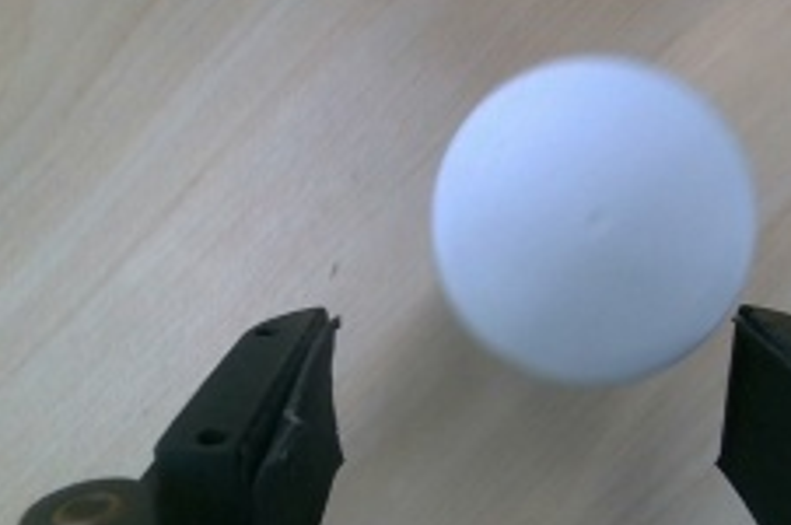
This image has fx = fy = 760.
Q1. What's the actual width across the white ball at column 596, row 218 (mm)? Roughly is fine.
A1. I'd say 39 millimeters.

